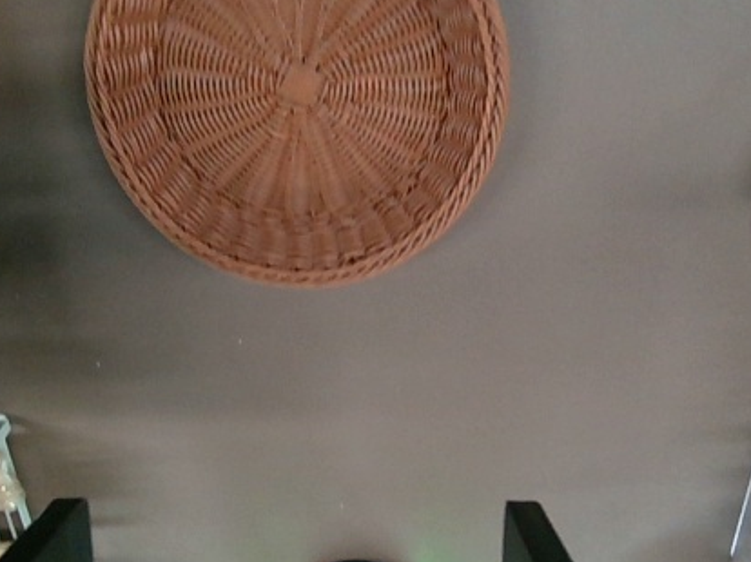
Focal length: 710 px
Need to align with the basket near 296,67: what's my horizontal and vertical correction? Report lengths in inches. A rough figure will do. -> Left by 1 in; up by 6 in.
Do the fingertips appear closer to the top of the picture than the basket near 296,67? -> No.
